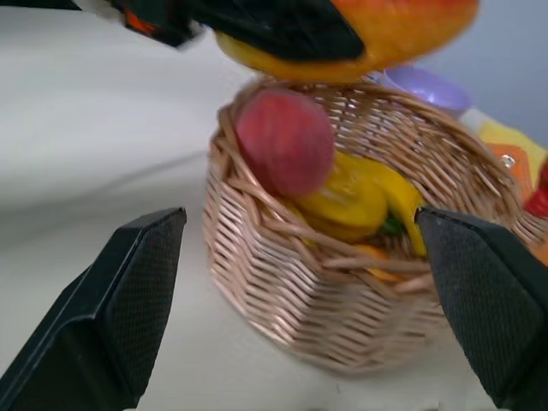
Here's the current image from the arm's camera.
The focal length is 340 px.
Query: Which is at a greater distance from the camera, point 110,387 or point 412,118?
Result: point 412,118
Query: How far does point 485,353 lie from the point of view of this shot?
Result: 2.8 inches
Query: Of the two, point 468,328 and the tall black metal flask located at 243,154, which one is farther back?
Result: no tall black metal flask visible
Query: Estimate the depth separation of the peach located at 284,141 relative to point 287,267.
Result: 1.0 inches
